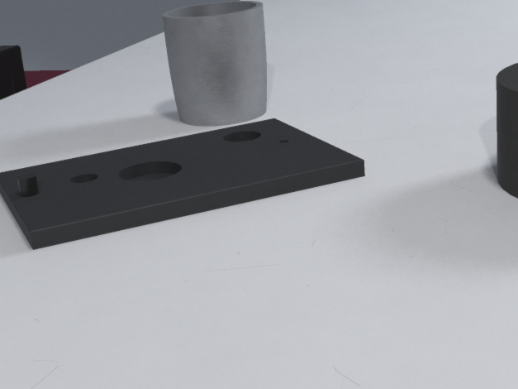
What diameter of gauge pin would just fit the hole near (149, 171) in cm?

3.3 centimetres.

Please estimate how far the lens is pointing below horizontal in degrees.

19°.

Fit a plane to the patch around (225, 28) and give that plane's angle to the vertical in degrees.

0°.

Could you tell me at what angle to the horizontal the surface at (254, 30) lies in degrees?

89°.

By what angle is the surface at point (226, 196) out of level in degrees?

90°.

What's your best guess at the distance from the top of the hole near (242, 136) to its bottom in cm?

0.5 centimetres.

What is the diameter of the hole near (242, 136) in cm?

2.1 centimetres.

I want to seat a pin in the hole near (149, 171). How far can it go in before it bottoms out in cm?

0.7 centimetres.

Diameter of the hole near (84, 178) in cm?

1.5 centimetres.

